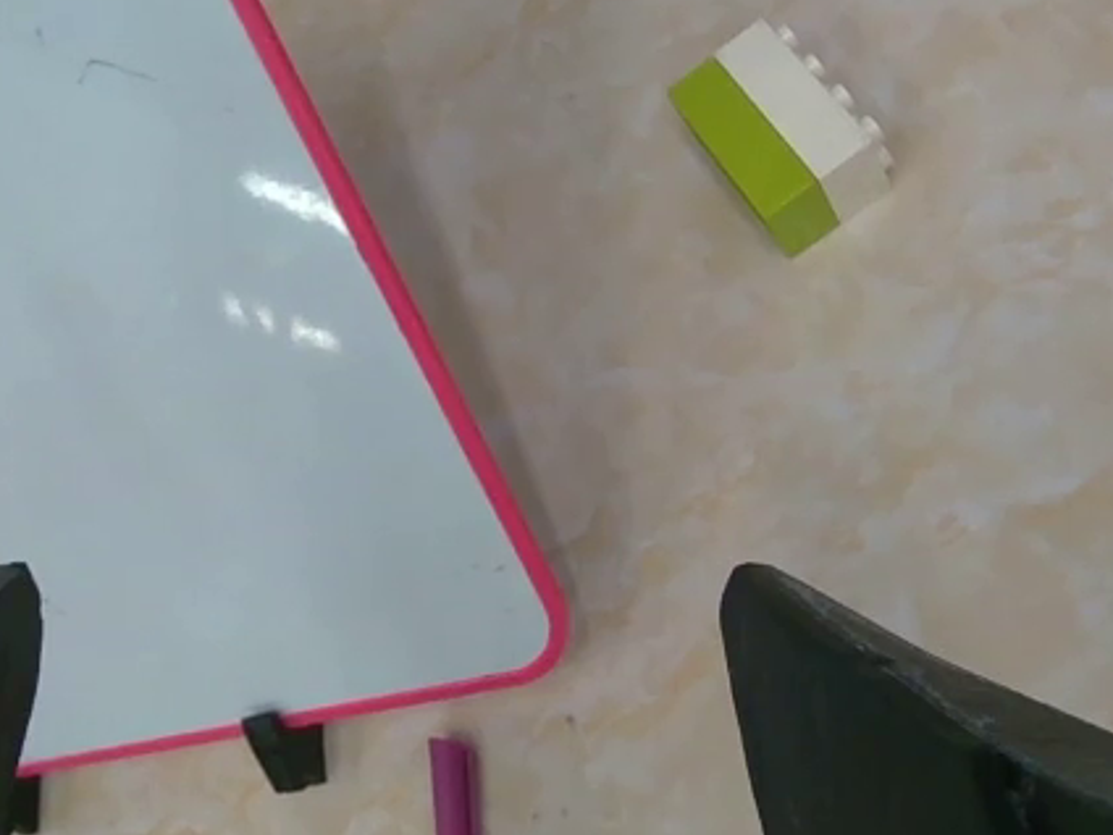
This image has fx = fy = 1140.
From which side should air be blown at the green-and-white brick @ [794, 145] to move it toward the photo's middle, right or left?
right

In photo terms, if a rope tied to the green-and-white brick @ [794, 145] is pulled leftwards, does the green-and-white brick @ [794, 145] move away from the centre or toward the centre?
toward the centre

